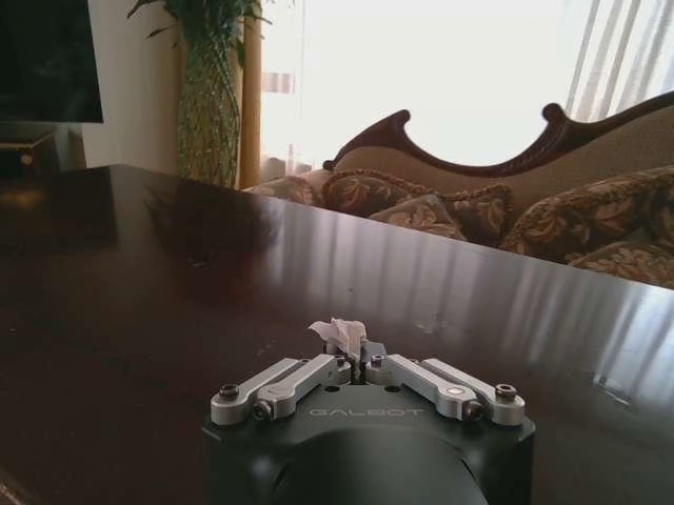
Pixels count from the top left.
So how far away from us is the point at 573,324 in this picture? Answer in a sentence.
It's 0.33 m away.
Depth to the point at 158,155, please. Tell me briefly.
Roughly 2.72 m.
Is the point at 130,103 at a shallower depth than the point at 494,203?
nope
